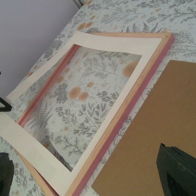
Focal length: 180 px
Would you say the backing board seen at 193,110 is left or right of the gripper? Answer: right
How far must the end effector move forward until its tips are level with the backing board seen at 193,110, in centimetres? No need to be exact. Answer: 19 cm
